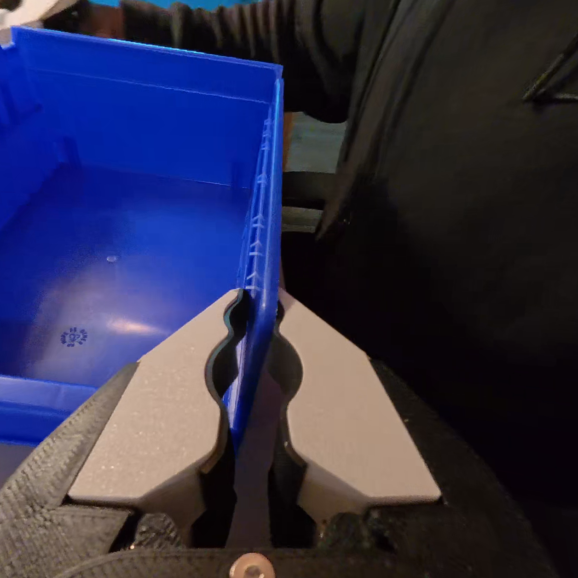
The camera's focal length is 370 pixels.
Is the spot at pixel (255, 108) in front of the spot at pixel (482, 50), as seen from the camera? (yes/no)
No
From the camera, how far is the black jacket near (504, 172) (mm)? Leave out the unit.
237
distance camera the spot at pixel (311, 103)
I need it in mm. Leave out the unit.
466
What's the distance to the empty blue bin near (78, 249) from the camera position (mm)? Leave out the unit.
263
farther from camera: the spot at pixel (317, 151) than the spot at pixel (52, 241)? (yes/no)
Yes
